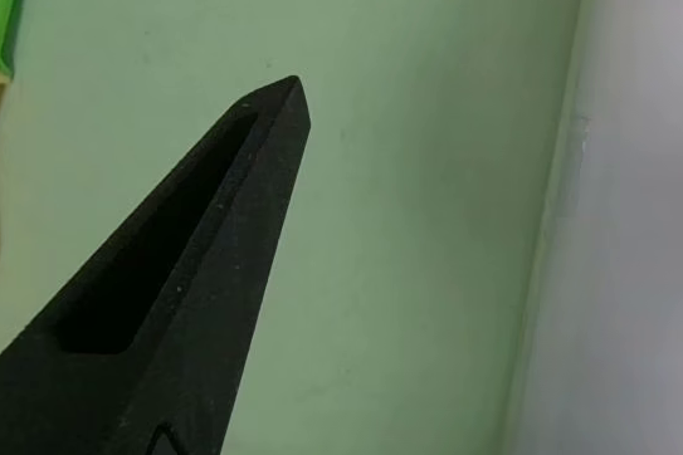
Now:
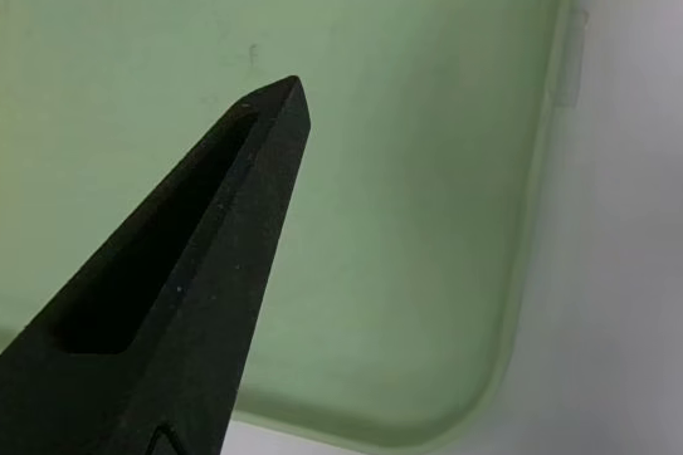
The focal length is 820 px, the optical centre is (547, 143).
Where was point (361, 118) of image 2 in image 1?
[369, 219]
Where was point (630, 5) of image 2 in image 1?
[631, 113]
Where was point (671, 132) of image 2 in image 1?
[670, 240]
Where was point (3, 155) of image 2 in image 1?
[16, 246]
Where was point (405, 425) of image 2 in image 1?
out of view
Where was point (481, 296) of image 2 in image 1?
[485, 399]
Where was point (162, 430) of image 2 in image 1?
on the gripper
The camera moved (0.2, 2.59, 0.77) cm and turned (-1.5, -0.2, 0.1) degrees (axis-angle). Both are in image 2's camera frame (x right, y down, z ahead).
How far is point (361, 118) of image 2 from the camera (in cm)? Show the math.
Same point in image 1: (369, 219)
Lens distortion: small
Corrected for the turn = (369, 219) rotated by (1.5, 0.2, -0.1) degrees = (372, 198)
Parallax in y = 198 − 118 = 80 px
Pixels from centre = 198 − 143 = 55 px
Depth = (focal length × move down − pixels from centre × move ahead) ÷ parallax = (820 × 2.59 − 55 × 0.77) ÷ 80 = (2123.8 − 42.35) ÷ 80 = 2081.45 ÷ 80 = 26.0 cm
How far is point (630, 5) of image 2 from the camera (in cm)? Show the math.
Same point in image 1: (631, 113)
Lens distortion: small
Corrected for the turn = (631, 113) rotated by (1.5, 0.2, -0.1) degrees = (634, 91)
Parallax in y = 91 − 5 = 86 px
Pixels from centre = 91 − 143 = -52 px
Depth = (focal length × move down − pixels from centre × move ahead) ÷ parallax = (820 × 2.59 − (-52) × 0.77) ÷ 86 = (2123.8 − (-40.04)) ÷ 86 = 2163.84 ÷ 86 = 25.2 cm
